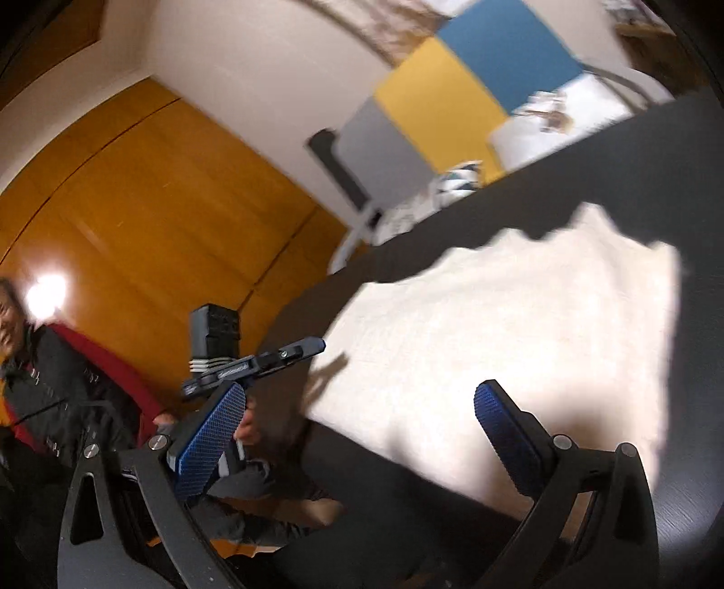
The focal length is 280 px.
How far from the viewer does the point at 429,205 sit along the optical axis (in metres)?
0.86

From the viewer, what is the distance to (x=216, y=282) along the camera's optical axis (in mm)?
1259

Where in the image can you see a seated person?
(27,362)

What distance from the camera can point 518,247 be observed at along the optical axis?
0.27 metres

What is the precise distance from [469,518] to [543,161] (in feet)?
1.63

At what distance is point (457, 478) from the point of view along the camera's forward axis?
16.7 centimetres

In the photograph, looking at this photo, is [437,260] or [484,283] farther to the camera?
[437,260]

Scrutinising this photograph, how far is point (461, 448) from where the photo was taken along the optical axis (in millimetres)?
183

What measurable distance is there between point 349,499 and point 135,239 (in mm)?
1455

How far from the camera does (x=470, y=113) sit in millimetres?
755

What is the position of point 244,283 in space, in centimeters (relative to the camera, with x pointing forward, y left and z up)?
(134.6, 58.0, 10.0)

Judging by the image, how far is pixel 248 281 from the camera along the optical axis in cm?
136.3

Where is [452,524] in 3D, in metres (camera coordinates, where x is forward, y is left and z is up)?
(0.147, -0.070, -0.164)

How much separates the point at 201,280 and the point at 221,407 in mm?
1339

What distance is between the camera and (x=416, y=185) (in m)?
1.08

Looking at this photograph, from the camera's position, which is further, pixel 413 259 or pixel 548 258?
pixel 413 259

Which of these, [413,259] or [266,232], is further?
[266,232]
